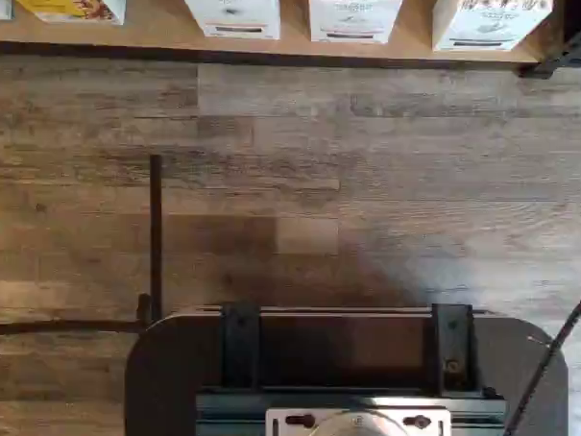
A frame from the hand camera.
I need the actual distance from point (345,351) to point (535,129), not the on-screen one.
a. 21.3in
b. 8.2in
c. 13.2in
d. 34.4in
a
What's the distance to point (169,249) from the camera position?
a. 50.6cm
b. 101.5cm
b
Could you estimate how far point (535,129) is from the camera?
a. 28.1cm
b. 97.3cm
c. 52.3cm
b
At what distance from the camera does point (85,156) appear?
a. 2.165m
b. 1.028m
b
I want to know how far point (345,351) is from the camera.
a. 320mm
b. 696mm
b
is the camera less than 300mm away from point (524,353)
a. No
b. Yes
a
